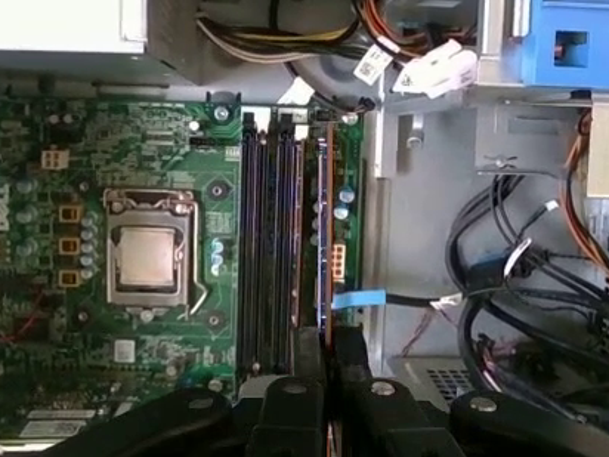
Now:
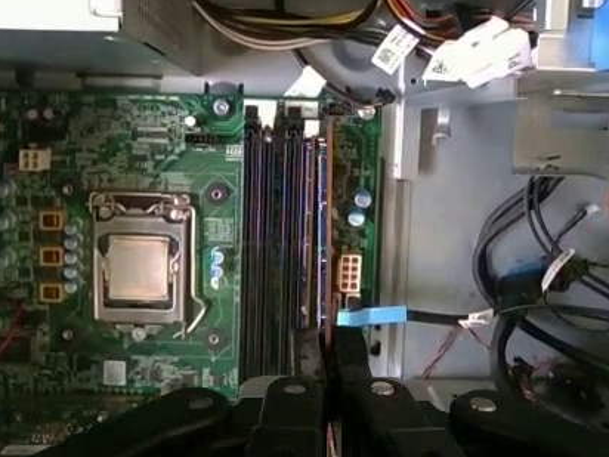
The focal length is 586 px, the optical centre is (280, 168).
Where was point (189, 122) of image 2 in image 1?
[193, 126]
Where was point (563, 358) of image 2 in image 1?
[525, 337]
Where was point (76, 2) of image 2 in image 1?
[108, 29]
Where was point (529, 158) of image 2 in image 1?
[491, 159]
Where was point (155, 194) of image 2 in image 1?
[163, 190]
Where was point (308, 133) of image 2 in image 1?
[298, 137]
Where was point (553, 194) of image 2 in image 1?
[515, 191]
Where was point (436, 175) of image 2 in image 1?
[412, 174]
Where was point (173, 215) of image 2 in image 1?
[178, 209]
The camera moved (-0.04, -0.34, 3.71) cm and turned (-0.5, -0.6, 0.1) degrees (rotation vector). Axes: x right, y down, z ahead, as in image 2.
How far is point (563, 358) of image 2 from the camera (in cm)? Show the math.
Match in image 1: (525, 337)
Lens distortion: small
Without the rotation = (525, 337) rotated by (0.5, 0.6, -0.1) degrees = (532, 332)
Disparity in x = 532 - 563 = -31 px
Pixels from centre = 532 - 280 = 252 px
Depth = (focal length · move right - pixels from centre · move ahead) / disparity = (586 · (-0.04) - 252 · 3.71) / (-31) = (-23.44 - 934.92) / (-31) = -958.36 / (-31) = 30.9 cm
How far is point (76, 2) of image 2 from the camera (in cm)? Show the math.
Match in image 1: (108, 29)
Lens distortion: small
Without the rotation = (108, 29) rotated by (0.5, 0.6, -0.1) degrees = (114, 24)
Disparity in x = 114 - 76 = 38 px
Pixels from centre = 114 - 280 = -166 px
Depth = (focal length · move right - pixels from centre · move ahead) / disparity = (586 · (-0.04) - (-166) · 3.71) / 38 = (-23.44 - (-615.86)) / 38 = 592.42 / 38 = 15.6 cm
